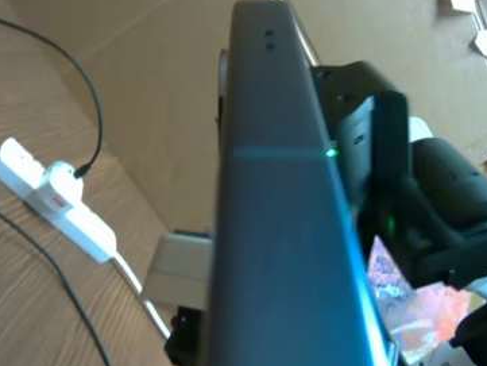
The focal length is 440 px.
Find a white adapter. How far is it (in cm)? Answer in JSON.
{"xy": [49, 189], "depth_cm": 53.0}
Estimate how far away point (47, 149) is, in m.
0.673
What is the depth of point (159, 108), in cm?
89.7
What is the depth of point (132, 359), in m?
0.583
